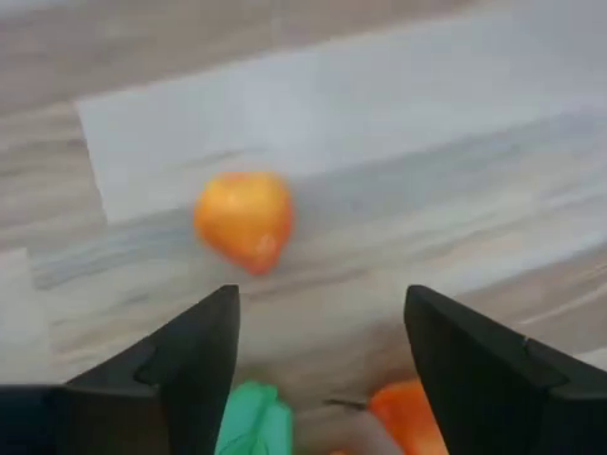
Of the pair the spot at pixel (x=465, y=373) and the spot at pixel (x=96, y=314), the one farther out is the spot at pixel (x=96, y=314).
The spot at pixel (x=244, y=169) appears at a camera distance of 14.3cm.
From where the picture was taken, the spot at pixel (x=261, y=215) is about 12.3cm away.
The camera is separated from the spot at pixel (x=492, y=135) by 15.0cm.
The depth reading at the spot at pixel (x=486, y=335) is 7.6cm.
